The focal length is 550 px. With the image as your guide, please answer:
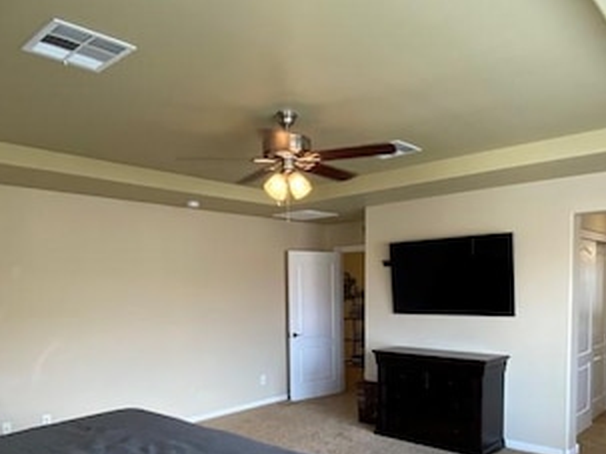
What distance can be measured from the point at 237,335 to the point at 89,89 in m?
3.87

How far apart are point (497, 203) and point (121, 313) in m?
3.67

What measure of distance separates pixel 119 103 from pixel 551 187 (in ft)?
11.3

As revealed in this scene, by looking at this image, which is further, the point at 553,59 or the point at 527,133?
the point at 527,133

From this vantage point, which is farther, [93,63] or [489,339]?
[489,339]

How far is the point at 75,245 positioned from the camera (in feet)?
16.4

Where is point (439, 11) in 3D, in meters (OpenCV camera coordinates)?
(0.52, -0.80, 2.30)

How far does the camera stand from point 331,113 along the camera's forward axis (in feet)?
11.1

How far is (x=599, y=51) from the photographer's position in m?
2.66

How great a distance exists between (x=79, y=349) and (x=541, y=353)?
4.14m

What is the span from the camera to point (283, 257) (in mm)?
6986

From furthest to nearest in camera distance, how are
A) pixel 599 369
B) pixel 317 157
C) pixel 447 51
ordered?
1. pixel 599 369
2. pixel 317 157
3. pixel 447 51

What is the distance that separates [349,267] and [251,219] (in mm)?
2863

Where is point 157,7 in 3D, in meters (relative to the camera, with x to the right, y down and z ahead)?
(-0.56, -0.80, 2.21)

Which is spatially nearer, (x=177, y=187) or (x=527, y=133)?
(x=527, y=133)

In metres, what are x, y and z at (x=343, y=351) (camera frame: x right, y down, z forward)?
(0.55, 1.78, 7.53)

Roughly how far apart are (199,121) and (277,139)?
577mm

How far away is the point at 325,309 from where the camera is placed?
287 inches

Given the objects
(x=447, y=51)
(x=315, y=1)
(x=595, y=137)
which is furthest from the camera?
(x=595, y=137)

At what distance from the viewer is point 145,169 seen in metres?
4.75

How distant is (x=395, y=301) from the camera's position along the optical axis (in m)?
5.66

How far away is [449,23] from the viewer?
2394 mm

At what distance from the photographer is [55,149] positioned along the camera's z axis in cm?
412
